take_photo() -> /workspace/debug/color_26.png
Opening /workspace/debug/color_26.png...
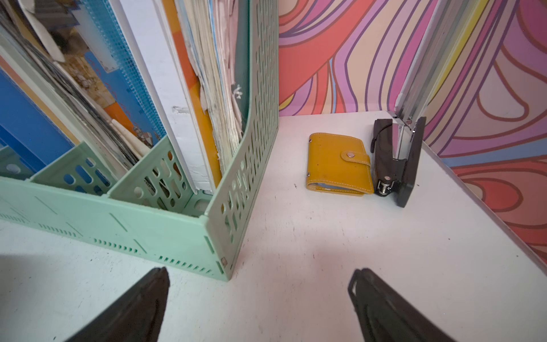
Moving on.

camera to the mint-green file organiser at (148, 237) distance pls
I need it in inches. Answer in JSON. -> {"estimate_in": 6.3}
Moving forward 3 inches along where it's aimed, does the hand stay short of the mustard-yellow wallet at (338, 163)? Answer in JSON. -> {"estimate": true}
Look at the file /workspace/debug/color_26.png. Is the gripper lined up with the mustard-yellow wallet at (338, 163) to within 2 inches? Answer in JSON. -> {"estimate": false}
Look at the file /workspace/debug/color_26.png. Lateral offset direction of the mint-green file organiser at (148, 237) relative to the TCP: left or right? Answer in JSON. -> {"estimate": "left"}
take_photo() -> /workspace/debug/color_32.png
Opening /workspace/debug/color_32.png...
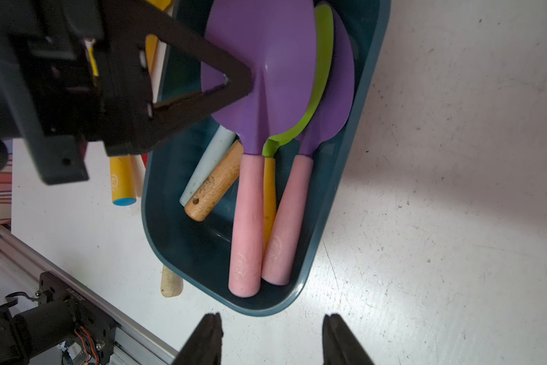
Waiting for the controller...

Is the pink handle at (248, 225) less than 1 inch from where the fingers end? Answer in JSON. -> {"estimate": false}
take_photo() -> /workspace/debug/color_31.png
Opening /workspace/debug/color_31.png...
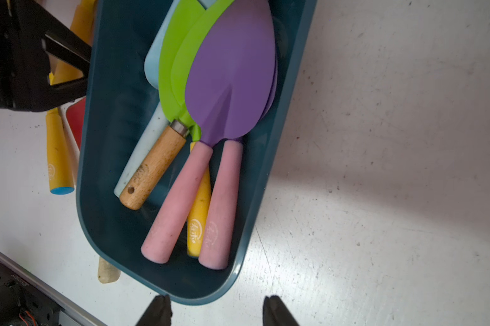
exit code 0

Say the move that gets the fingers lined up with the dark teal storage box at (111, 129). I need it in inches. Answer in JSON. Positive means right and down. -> {"right_in": -4.3, "down_in": -1.7}
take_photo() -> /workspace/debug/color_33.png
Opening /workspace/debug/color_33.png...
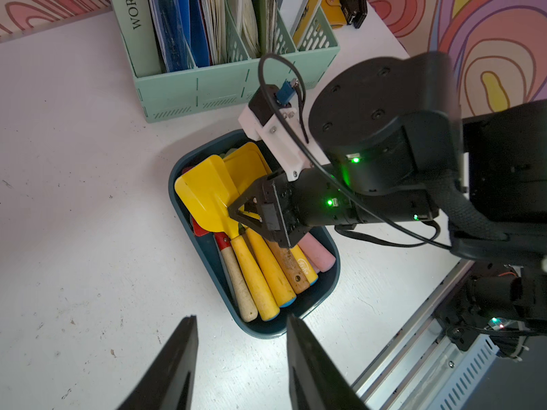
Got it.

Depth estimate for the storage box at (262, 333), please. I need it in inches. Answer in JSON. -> {"estimate_in": 10.6}
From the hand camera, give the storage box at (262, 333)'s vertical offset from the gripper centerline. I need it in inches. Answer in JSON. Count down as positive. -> {"down_in": 6.4}
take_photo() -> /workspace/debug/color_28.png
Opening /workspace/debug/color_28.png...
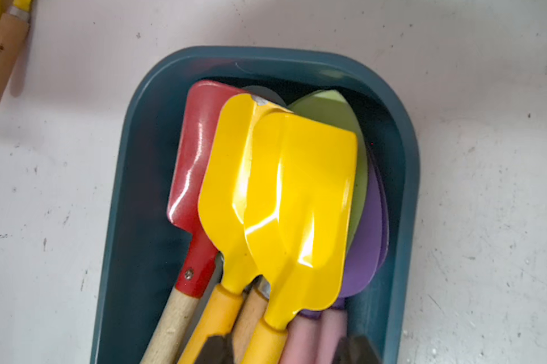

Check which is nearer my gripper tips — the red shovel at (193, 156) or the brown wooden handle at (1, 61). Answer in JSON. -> {"estimate": "red shovel"}
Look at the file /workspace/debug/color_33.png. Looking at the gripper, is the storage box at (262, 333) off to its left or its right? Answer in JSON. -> {"estimate": "right"}
